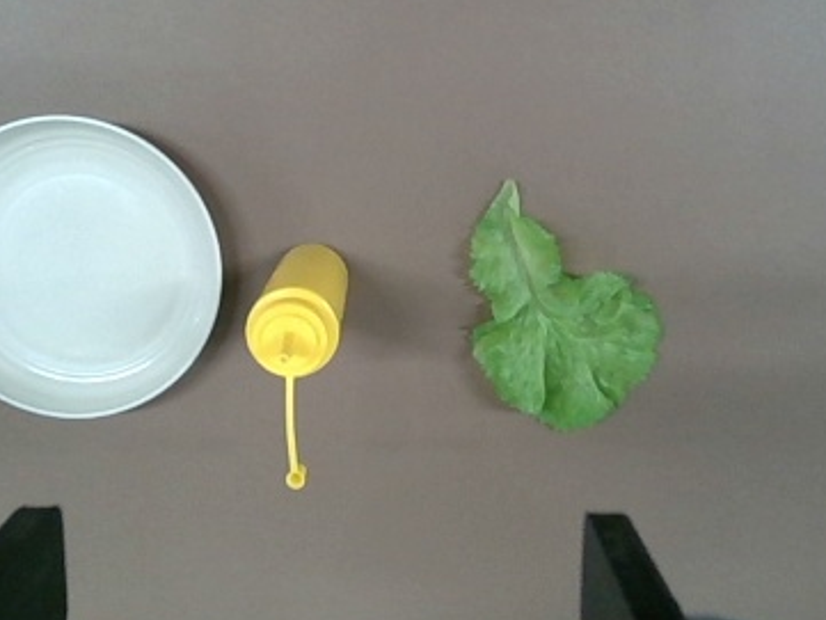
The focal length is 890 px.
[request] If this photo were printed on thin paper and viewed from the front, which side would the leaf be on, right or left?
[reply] right
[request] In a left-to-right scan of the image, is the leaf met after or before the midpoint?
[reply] after
